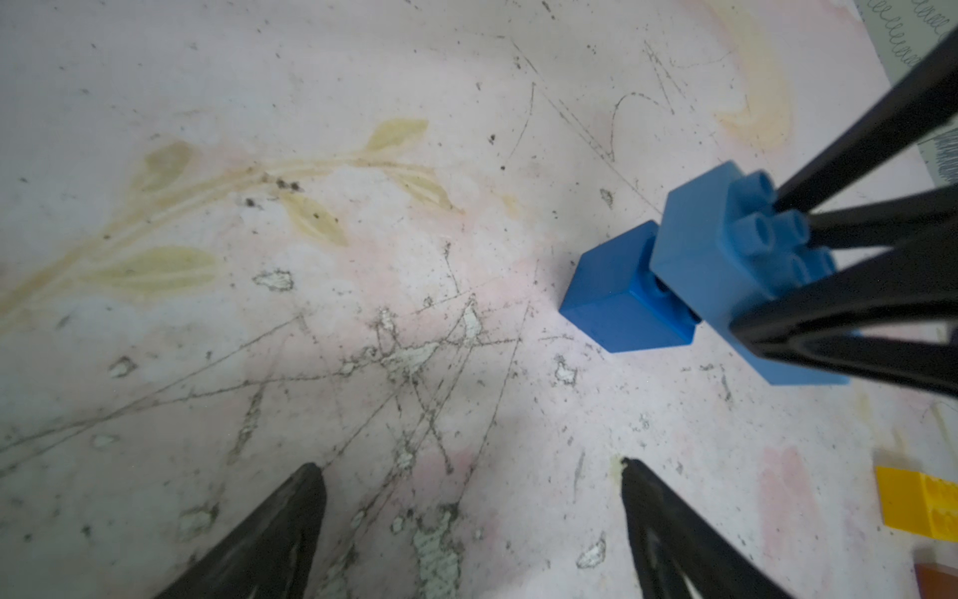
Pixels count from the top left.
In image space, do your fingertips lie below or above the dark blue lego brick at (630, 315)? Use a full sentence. The fingertips appear below the dark blue lego brick at (630, 315) in the picture.
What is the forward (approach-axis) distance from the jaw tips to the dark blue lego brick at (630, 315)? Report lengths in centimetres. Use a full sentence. Along where the gripper points, the separation between its tips and the dark blue lego brick at (630, 315) is 4.2 centimetres.
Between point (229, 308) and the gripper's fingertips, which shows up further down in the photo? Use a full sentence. In the photo, the gripper's fingertips appear further down.
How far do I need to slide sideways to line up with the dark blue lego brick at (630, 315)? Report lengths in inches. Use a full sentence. Compared with the fingertips, the dark blue lego brick at (630, 315) sits off to the side by 2.2 inches to the right.
